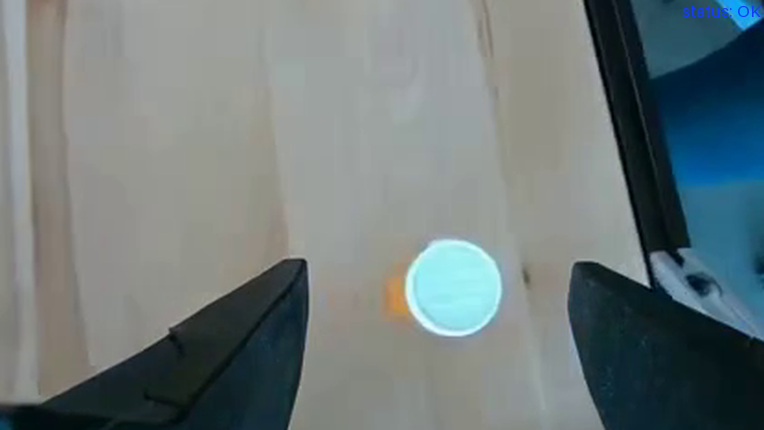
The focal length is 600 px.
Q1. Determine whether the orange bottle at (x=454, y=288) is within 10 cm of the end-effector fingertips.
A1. Yes

